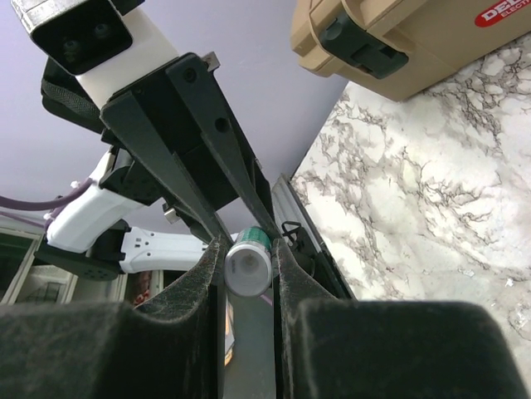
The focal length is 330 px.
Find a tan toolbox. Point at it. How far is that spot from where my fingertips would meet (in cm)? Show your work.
Where the fingertips would meet: at (255, 244), depth ≈ 14.9 cm
Tan toolbox: at (395, 47), depth ≈ 37.7 cm
Forward = object depth − fingertip depth = 37.7 − 14.9 = 22.8 cm
Right of the fingertips ≈ 15.5 cm
Down from the fingertips ≈ -19.9 cm
Distance = √(forward² + right² + down²) = √(22.8² + 15.5² + (-19.9)²) = 34.0 cm
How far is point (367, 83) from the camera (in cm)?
47.3
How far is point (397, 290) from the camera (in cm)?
44.2
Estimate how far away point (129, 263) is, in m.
0.497
